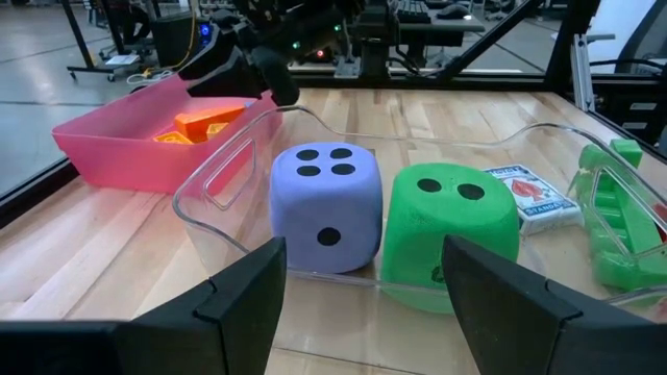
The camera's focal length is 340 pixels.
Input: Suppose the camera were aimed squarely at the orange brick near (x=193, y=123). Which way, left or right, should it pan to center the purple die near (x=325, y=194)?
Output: Right.
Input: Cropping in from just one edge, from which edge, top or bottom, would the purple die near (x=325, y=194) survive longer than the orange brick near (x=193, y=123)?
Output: Top.
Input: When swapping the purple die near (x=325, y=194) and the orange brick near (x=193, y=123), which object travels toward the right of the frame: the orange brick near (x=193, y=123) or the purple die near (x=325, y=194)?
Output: The orange brick.
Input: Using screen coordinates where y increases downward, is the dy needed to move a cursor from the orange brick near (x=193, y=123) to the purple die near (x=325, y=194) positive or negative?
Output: Positive.
